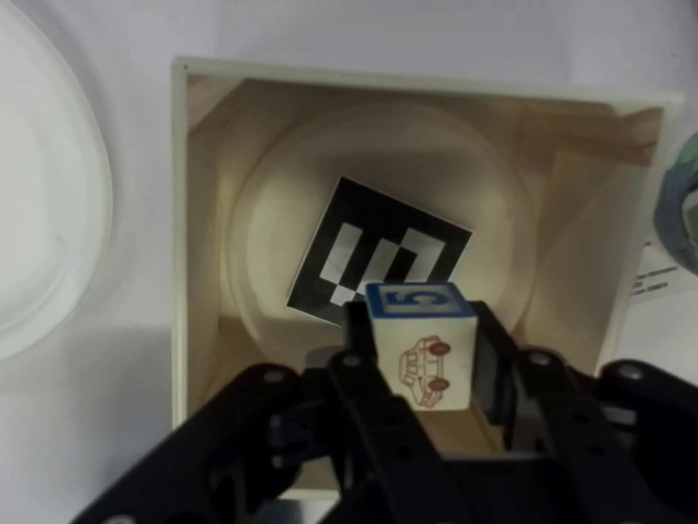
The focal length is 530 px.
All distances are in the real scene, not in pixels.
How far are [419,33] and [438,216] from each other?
0.066 m

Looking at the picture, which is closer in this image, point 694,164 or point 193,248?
point 193,248

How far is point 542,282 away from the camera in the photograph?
0.678 ft

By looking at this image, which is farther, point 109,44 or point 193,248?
point 109,44

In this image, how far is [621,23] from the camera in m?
0.194

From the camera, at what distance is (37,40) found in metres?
0.169

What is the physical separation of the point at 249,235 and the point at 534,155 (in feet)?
0.365

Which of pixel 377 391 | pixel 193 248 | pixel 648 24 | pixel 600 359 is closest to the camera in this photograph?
pixel 377 391

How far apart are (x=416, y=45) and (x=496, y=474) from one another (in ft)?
0.491

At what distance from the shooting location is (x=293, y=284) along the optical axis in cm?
21.1

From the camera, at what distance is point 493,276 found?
0.714ft

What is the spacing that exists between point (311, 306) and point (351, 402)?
4.45 inches

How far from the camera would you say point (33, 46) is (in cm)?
17.0

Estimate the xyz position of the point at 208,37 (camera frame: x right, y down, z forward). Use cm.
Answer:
(-4.9, -7.9, 18.5)

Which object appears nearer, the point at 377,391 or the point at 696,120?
the point at 377,391

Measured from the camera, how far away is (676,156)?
0.658ft

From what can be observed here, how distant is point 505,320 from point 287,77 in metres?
0.139

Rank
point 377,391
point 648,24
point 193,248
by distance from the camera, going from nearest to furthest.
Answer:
1. point 377,391
2. point 193,248
3. point 648,24

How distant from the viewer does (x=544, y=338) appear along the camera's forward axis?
0.204 meters

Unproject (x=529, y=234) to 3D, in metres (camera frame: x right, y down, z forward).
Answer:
(0.070, -0.010, 0.210)

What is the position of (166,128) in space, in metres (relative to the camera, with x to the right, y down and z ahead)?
(-0.067, -0.049, 0.193)

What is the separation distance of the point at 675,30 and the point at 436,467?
18.9 cm

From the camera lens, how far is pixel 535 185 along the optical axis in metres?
0.206
